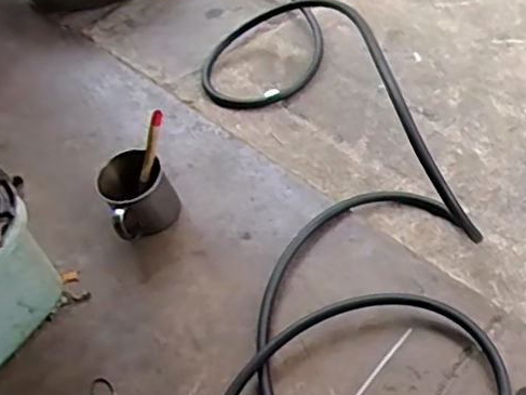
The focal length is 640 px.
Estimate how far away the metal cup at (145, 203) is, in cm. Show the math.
Endpoints: (120, 152), (155, 234)
True size ≈ 11.8 cm
Size in the image = √((155 − 120)² + (234 − 152)²) = 89 px
Depth = focal length × true size / size in the image = 640 × 11.8 / 89 = 84.9 cm
